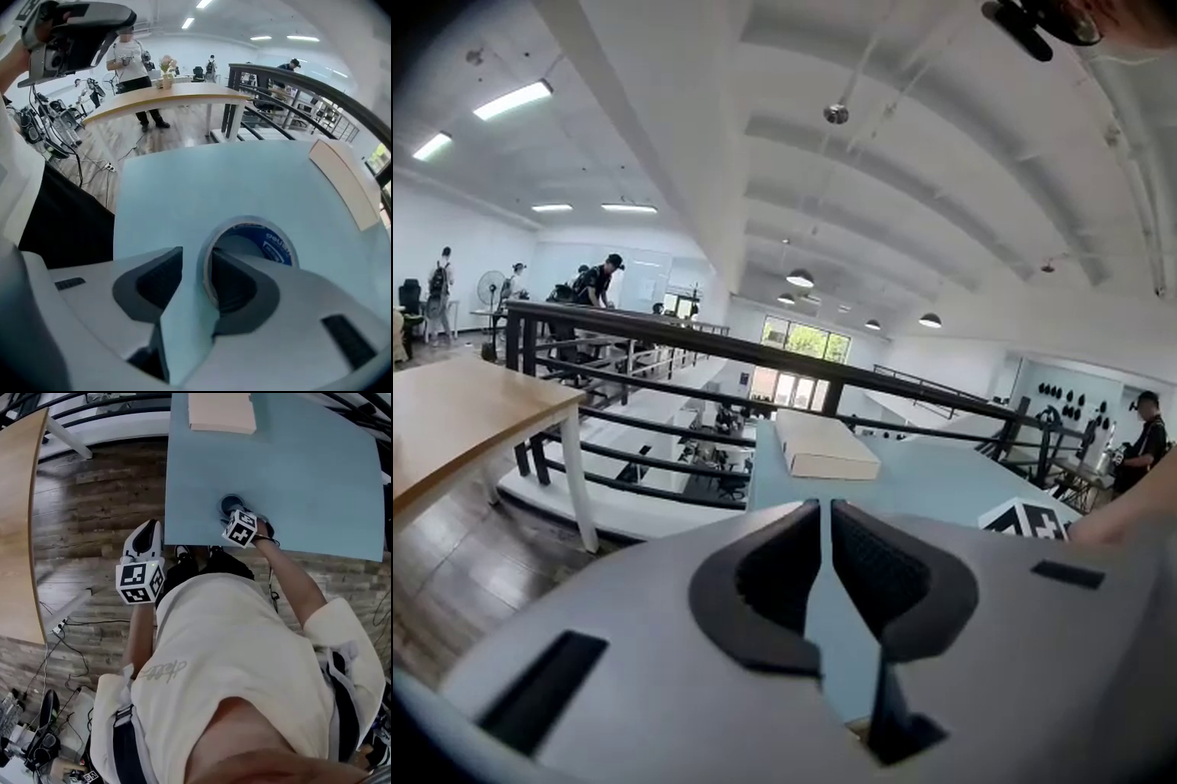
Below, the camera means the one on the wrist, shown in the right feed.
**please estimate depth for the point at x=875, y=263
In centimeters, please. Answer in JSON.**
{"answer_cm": 486.2}

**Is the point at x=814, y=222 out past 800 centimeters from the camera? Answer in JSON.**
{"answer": false}

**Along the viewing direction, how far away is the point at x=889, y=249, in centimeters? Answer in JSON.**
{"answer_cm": 409.4}

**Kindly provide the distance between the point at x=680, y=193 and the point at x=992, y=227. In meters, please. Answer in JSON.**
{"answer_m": 4.236}

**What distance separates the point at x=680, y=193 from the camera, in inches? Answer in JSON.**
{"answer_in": 67.9}

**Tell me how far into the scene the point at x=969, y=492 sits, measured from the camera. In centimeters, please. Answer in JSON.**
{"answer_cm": 55.4}

